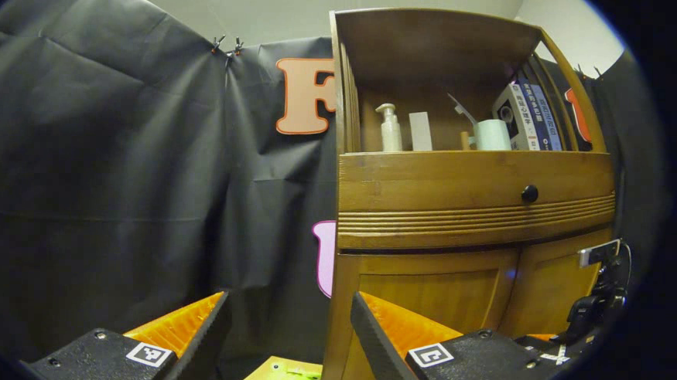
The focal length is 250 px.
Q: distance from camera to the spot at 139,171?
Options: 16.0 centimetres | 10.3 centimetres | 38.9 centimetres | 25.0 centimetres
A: 38.9 centimetres
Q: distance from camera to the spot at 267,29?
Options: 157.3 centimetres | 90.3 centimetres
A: 157.3 centimetres
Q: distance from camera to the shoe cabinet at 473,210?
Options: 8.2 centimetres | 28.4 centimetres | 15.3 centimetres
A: 28.4 centimetres
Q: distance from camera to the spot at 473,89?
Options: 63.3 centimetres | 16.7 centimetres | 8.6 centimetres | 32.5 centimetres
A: 63.3 centimetres
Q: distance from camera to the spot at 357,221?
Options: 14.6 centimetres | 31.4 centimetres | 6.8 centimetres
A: 31.4 centimetres
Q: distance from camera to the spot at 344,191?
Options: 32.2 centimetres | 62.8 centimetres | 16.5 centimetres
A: 32.2 centimetres
